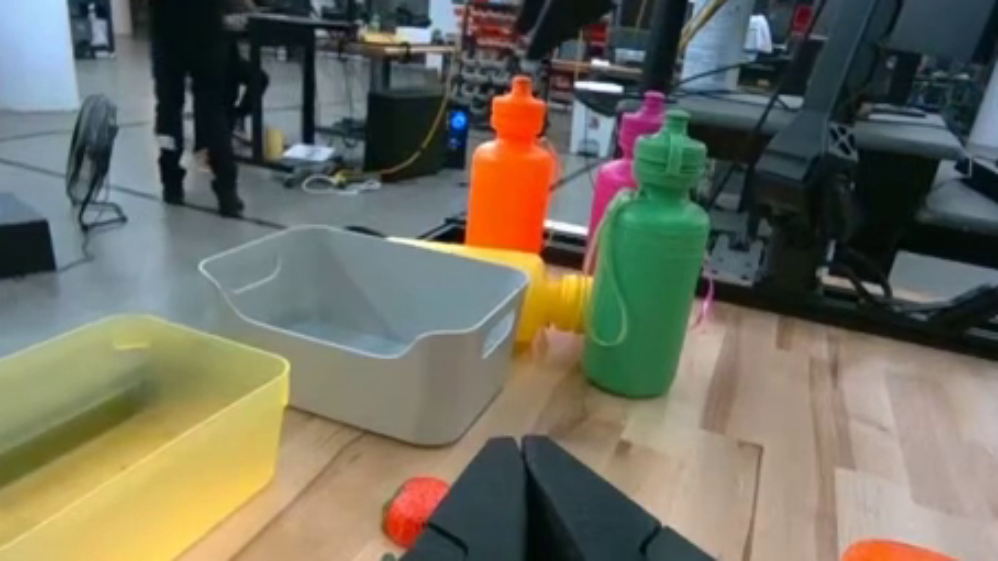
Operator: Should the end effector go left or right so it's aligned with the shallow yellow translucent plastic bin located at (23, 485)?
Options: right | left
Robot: left
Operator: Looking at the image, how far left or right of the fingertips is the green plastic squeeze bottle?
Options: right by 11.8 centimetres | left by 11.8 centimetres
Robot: right by 11.8 centimetres
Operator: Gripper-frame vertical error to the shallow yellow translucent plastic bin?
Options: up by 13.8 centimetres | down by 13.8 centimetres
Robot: down by 13.8 centimetres
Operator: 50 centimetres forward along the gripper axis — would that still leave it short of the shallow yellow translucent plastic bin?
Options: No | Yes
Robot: No
